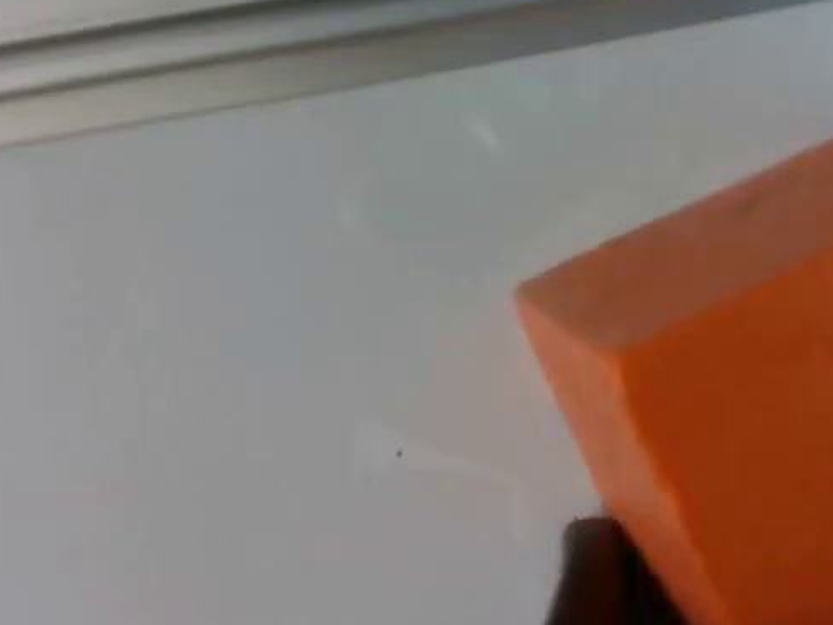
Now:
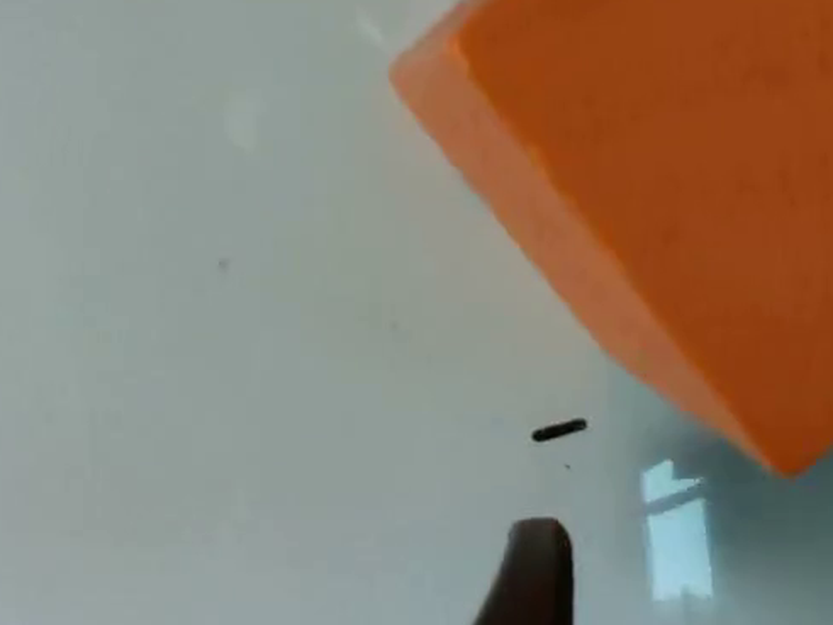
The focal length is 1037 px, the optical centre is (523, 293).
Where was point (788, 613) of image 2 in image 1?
out of view
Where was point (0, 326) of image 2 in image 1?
[188, 513]
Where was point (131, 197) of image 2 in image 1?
[322, 381]
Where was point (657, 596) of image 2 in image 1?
out of view
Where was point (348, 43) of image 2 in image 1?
[542, 221]
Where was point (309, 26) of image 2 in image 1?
[504, 206]
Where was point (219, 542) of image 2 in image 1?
out of view
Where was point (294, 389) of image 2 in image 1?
[476, 578]
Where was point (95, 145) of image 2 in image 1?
[289, 329]
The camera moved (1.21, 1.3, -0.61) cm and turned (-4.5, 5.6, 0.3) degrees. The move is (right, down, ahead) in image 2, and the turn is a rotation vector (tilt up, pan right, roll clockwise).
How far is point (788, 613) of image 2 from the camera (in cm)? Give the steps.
Match in image 1: out of view, so can't triangulate
Depth by eye: about 16.7 cm
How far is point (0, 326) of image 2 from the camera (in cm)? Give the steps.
Match in image 1: (188, 513)
Lens distortion: small
Corrected for the turn = (188, 513) rotated by (4.5, -5.6, -0.3) degrees = (79, 438)
Parallax in y = 438 - 326 = 112 px
Pixels from centre = 438 - 293 = 145 px
Depth = (focal length * move down - pixels from centre * move ahead) / parallax = (1037 * 1.3 - 145 * (-0.61)) / 112 = (1348.1 - (-88.45)) / 112 = 1436.55 / 112 = 12.8 cm
